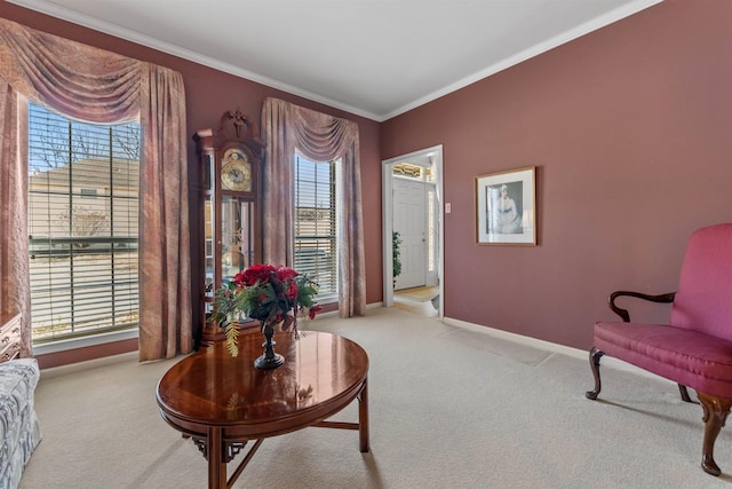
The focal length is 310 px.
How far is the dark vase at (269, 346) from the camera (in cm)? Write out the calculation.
Edges: (271, 325), (261, 369)
Real size ≈ 21.9 cm
Apparent size = √((271 - 261)² + (369 - 325)²) = 45 px
Distance = focal length × real size / apparent size = 310 × 21.9 / 45 = 150.9 cm
